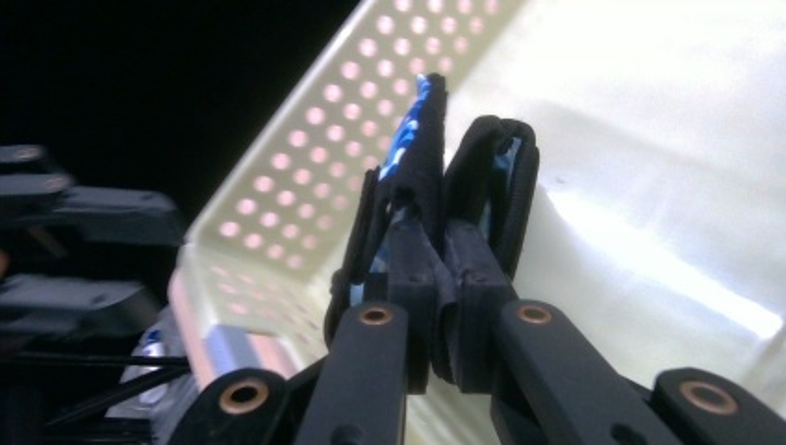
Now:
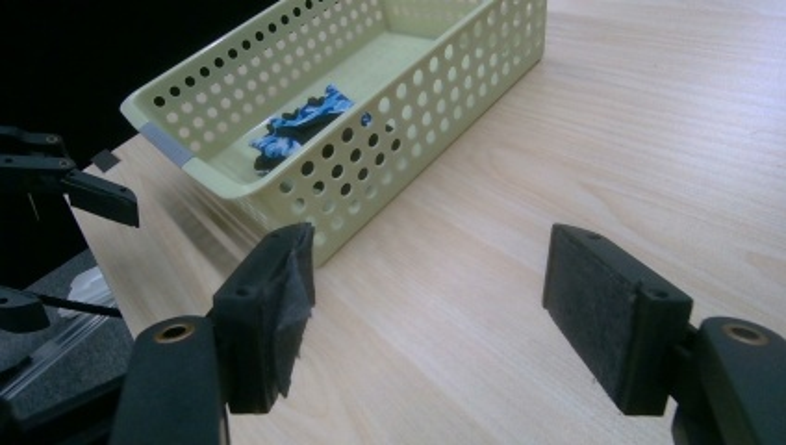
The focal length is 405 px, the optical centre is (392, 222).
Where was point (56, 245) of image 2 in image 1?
hidden
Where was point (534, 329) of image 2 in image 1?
out of view
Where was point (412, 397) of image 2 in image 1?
out of view
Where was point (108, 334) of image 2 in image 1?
hidden
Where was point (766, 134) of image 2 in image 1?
out of view
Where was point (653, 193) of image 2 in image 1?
out of view
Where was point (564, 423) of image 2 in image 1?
out of view
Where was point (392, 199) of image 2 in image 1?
out of view
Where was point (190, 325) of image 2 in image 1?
on the gripper
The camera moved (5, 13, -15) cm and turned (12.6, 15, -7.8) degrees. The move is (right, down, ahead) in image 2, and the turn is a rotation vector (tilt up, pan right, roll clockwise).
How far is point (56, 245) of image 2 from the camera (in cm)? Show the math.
Match in image 1: hidden, so can't triangulate
Depth by eye: about 125.6 cm
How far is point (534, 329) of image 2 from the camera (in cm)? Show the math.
Match in image 1: out of view, so can't triangulate
Depth by eye: about 19.9 cm
